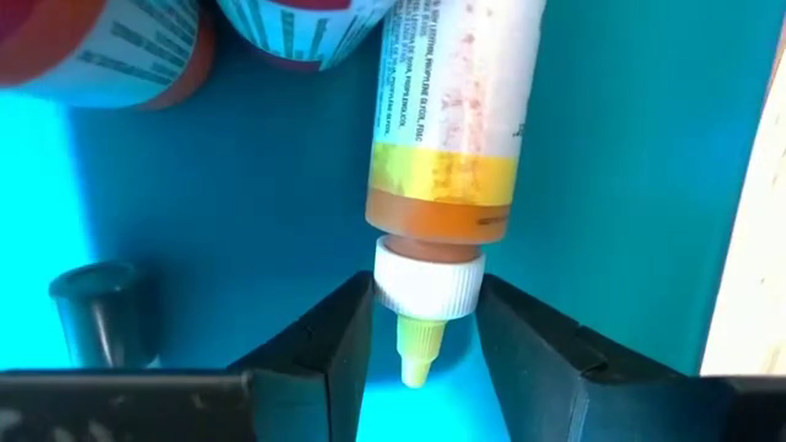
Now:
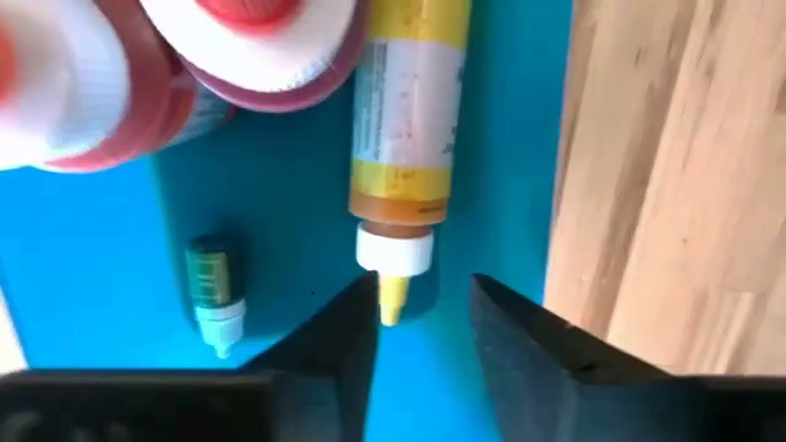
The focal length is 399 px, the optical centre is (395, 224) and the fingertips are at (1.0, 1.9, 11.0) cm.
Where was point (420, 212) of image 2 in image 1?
[479, 223]
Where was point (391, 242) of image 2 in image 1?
[429, 268]
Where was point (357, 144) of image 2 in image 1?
[386, 118]
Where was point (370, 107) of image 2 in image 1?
[411, 60]
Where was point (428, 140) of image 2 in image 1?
[501, 112]
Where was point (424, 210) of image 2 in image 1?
[485, 221]
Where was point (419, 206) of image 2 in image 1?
[479, 215]
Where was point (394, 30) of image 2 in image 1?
out of view
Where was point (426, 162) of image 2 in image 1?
[497, 147]
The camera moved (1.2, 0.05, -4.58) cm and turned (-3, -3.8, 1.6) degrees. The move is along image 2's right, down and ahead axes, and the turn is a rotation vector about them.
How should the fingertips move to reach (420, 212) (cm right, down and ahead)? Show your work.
Same point in image 1: (479, 223)
Lens distortion: small
Corrected for the turn = (479, 223) rotated by (3, 3.8, -1.6) degrees = (507, 199)
Shift in x = 507 - 420 = 87 px
Pixels from centre = 507 - 395 = 112 px
Depth = (focal length · move right - pixels from centre · move ahead) / shift = (399 · 1.2 - 112 · (-4.58)) / 87 = (478.8 - (-512.96)) / 87 = 991.76 / 87 = 11.4 cm
Right of the camera = (x - centre x) · depth / focal length = (420 - 395) · 11.4 / 399 = 0.7 cm
Down from the camera = (y - centre y) · depth / focal length = (212 - 224) · 11.4 / 399 = -0.3 cm
From the fingertips = (right, down, depth) - fingertips = (0.7, -0.3, 11.4) - (1.0, 1.9, 11.0) = (-0.3, -2.2, 0.4) cm
Is that point where the fingertips would close? no
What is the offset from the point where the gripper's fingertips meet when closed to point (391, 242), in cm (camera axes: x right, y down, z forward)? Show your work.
Same point in image 1: (429, 268)
Lens distortion: small
Corrected for the turn = (429, 268) rotated by (3, 3.8, -1.6) degrees = (457, 246)
Shift in x = 457 - 391 = 66 px
Pixels from centre = 457 - 395 = 62 px
Depth = (focal length · move right - pixels from centre · move ahead) / shift = (399 · 1.2 - 62 · (-4.58)) / 66 = (478.8 - (-283.96)) / 66 = 762.76 / 66 = 11.6 cm
Right of the camera = (x - centre x) · depth / focal length = (391 - 395) · 11.6 / 399 = -0.1 cm
Down from the camera = (y - centre y) · depth / focal length = (242 - 224) · 11.6 / 399 = 0.5 cm
From the fingertips = (right, down, depth) - fingertips = (-0.1, 0.5, 11.6) - (1.0, 1.9, 11.0) = (-1.1, -1.4, 0.6) cm
Is that point where the fingertips would close? maybe
